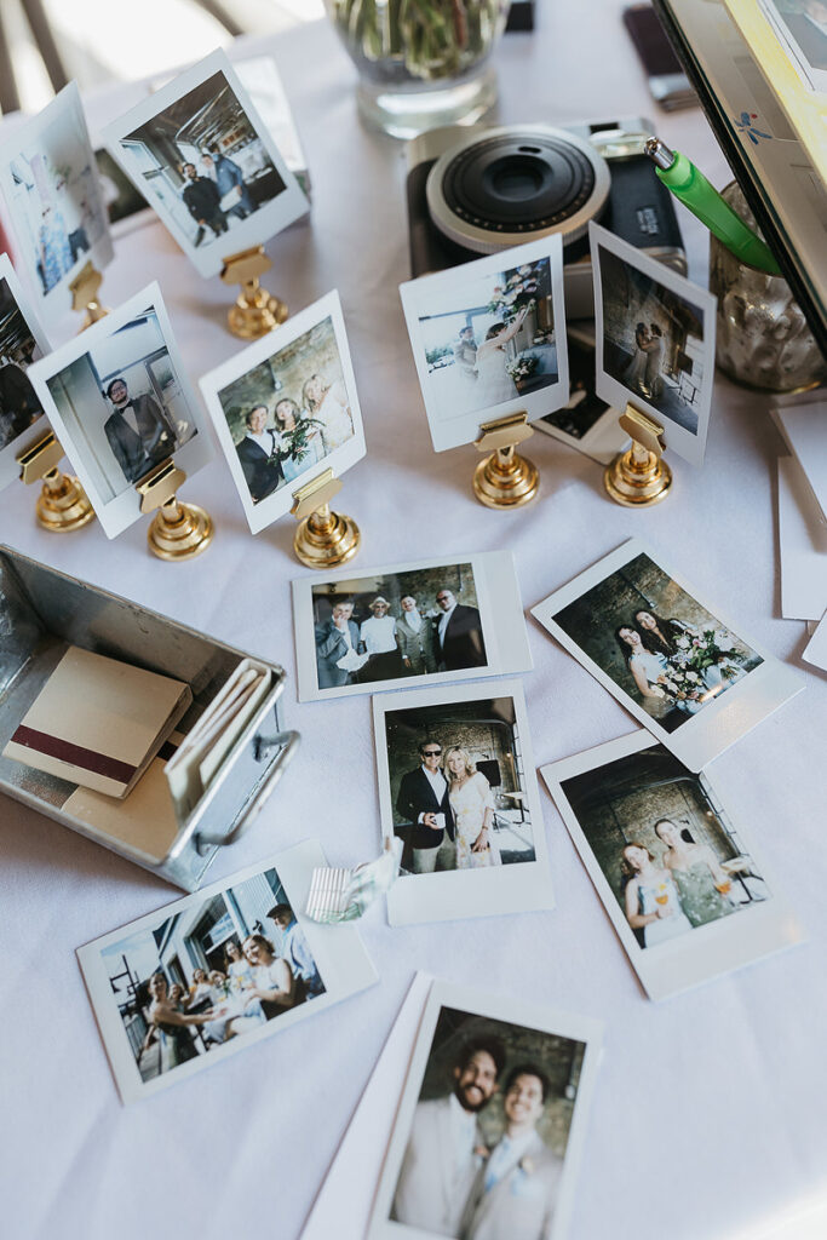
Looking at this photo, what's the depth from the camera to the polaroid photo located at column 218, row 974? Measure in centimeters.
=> roughly 50.8 cm
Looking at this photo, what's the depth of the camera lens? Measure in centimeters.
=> roughly 61.2 cm
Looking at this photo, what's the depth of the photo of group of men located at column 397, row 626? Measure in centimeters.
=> roughly 56.9 cm
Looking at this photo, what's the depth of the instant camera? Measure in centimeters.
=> roughly 59.9 cm
